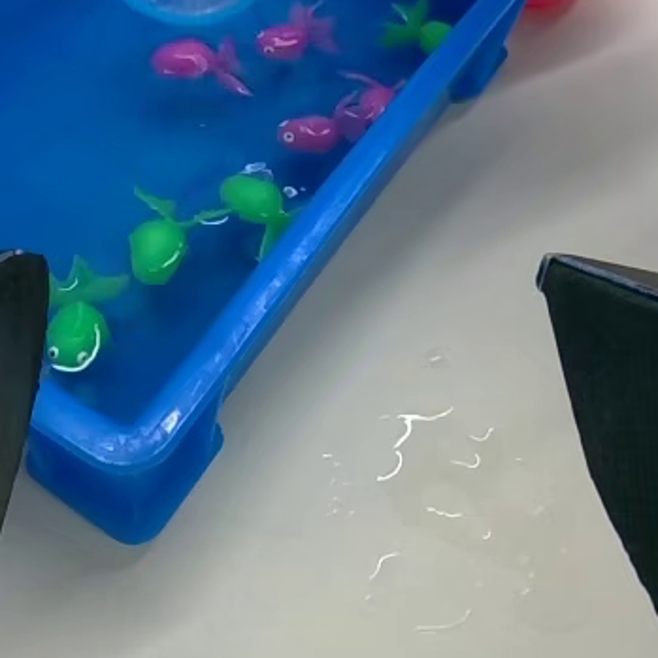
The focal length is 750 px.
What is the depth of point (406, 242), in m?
0.277
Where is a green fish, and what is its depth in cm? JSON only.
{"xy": [419, 31], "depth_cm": 31.8}
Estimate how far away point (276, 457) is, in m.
0.232
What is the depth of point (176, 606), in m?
0.206
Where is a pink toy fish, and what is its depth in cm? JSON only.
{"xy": [185, 59], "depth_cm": 27.8}
